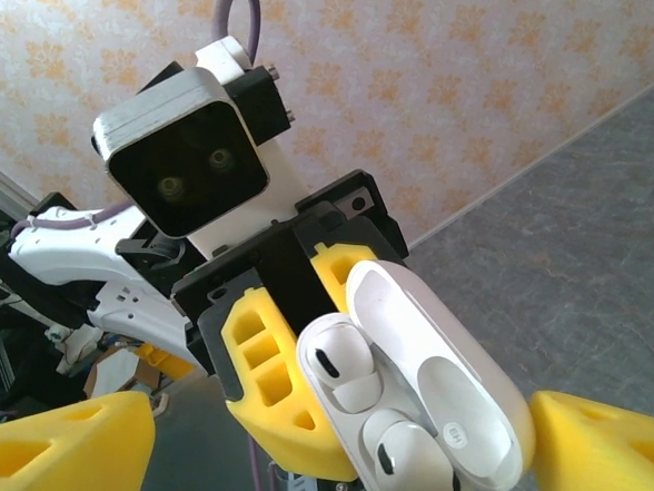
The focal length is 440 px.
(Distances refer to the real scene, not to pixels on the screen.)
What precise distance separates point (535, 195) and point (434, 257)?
170 millimetres

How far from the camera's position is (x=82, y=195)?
0.644 metres

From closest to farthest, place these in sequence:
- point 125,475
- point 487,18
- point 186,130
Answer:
1. point 125,475
2. point 186,130
3. point 487,18

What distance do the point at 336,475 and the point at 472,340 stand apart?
5.6cm

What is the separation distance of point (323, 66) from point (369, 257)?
1.821 feet

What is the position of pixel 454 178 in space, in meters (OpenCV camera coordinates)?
(0.221, -0.116, 0.750)

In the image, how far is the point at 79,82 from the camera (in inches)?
22.39

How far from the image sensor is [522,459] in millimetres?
81

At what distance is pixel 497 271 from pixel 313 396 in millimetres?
502

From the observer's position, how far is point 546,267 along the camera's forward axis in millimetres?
521

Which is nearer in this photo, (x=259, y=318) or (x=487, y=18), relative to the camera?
(x=259, y=318)

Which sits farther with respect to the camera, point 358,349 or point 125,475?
point 358,349

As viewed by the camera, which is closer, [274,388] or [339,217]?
[274,388]

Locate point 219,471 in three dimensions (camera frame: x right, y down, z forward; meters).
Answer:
(-0.149, 0.314, 0.601)

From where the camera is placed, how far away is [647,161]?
534 mm

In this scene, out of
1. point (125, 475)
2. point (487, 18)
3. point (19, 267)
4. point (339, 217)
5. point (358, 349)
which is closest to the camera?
point (125, 475)

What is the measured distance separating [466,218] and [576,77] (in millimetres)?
290

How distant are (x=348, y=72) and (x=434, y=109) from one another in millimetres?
150

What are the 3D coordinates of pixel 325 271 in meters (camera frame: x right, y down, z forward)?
(-0.001, 0.009, 0.146)

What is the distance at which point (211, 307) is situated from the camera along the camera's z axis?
0.494ft

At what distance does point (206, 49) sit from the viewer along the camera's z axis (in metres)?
0.163

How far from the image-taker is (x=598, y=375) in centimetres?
40.2

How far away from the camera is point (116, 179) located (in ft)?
0.418
